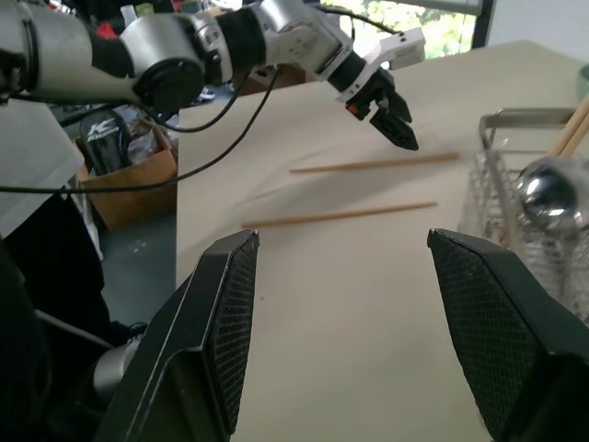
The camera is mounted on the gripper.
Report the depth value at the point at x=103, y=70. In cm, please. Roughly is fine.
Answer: Somewhere near 30 centimetres.
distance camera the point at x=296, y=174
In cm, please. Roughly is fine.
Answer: That's 51 centimetres.
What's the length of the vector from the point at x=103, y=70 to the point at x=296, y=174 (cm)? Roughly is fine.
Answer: About 27 centimetres.
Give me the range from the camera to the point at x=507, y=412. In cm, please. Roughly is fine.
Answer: 6 centimetres or so.
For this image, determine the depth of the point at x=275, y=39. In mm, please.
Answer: Close to 360 millimetres.
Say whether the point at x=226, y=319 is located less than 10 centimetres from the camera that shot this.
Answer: Yep.
